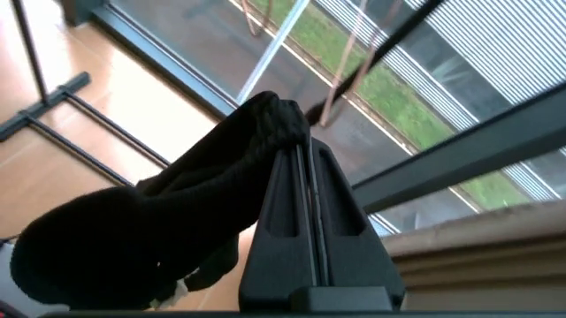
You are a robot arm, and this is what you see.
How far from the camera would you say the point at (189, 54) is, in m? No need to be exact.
1.37 m
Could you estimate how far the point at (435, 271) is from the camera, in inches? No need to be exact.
44 in
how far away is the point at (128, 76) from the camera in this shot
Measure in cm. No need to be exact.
132 cm
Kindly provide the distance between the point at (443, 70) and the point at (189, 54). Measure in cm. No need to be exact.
109 cm
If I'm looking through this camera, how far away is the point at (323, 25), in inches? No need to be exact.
39 in
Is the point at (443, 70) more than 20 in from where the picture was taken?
Yes
